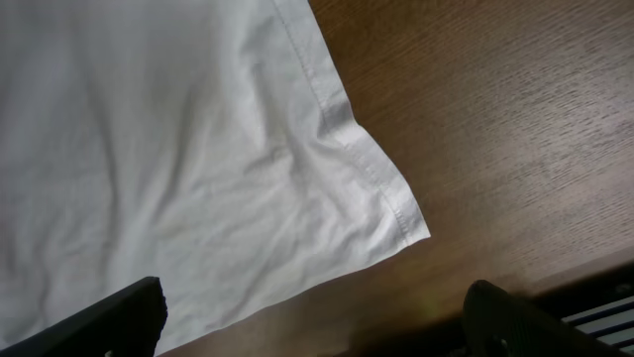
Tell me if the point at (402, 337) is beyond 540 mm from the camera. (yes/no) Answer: No.
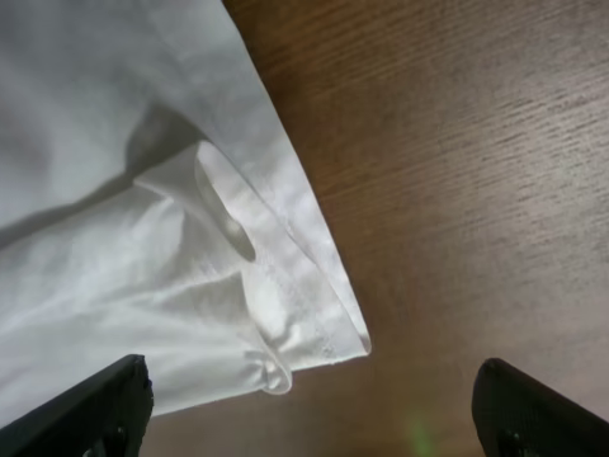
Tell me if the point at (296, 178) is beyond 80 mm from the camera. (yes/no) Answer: Yes.
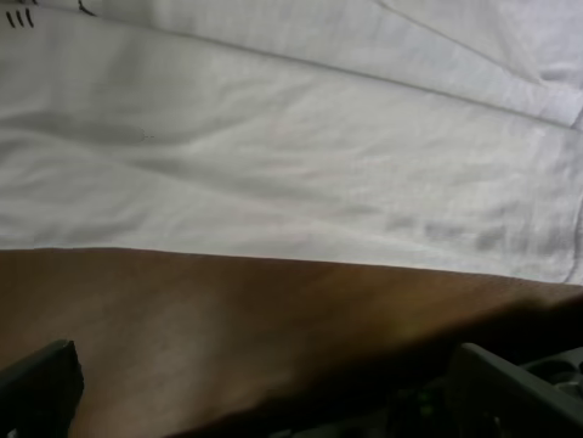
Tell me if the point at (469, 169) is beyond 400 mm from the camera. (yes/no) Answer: No.
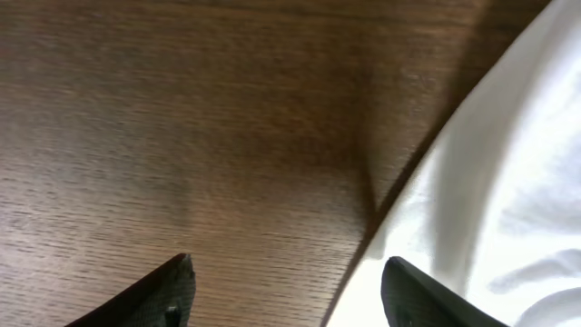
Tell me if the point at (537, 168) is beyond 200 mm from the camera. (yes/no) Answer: No.
